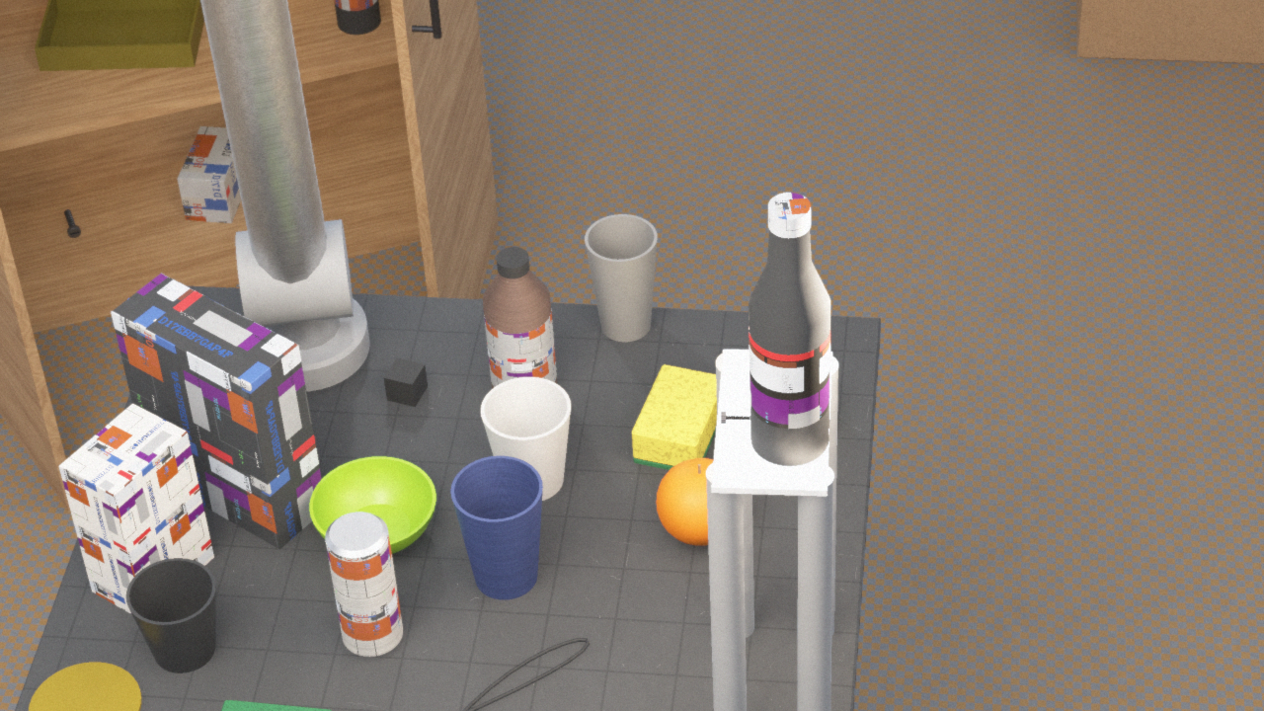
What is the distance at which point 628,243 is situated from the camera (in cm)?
259.2

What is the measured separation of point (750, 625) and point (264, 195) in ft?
1.90

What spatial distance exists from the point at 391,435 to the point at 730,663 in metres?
0.51

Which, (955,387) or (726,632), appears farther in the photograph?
(955,387)

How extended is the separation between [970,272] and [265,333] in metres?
1.63

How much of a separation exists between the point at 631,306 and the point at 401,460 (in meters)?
0.28

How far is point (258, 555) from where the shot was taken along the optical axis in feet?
7.94

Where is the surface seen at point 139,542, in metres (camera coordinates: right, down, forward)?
(-0.424, 0.161, 2.316)

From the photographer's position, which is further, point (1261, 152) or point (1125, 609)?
point (1261, 152)

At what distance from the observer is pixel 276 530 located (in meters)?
2.41

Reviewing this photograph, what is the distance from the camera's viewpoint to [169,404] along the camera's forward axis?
7.858 feet

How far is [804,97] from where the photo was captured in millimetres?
4062

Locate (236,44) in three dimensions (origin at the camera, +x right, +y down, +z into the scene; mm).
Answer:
(-332, -261, 2257)

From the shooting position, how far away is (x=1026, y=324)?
367.1 centimetres

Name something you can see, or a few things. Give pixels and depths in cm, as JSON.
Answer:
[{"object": "bottle", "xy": [518, 321], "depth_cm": 246.9}, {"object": "box", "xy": [134, 501], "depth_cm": 228.7}]

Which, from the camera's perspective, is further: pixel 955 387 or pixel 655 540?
pixel 955 387

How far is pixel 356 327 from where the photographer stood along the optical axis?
2.59m

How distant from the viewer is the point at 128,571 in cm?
232.7
